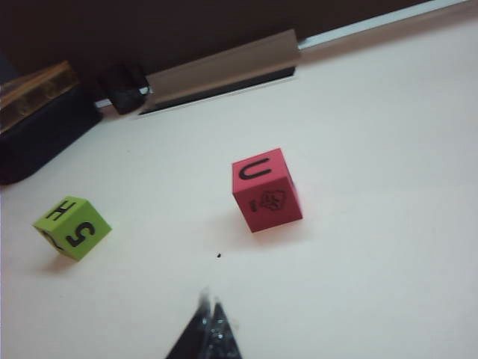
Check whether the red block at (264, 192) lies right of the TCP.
yes
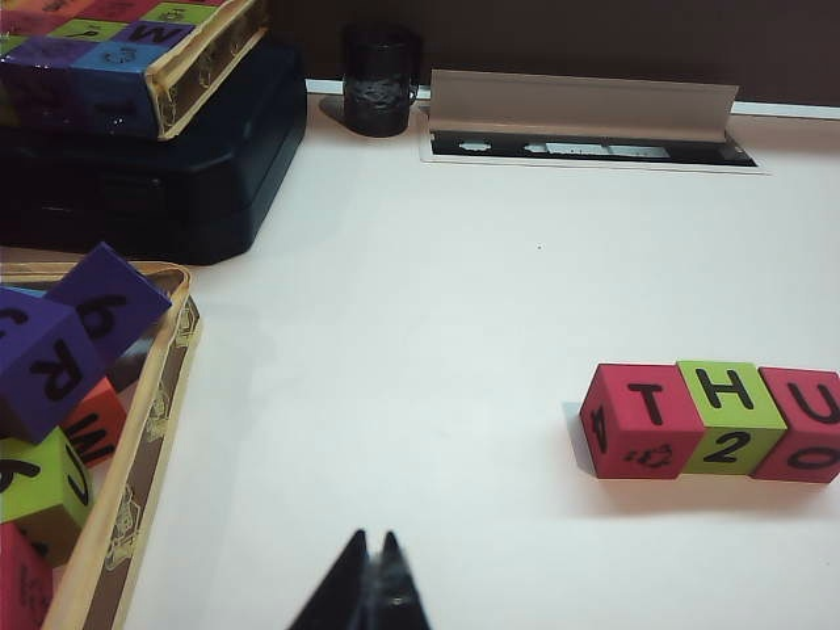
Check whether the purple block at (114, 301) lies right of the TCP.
no
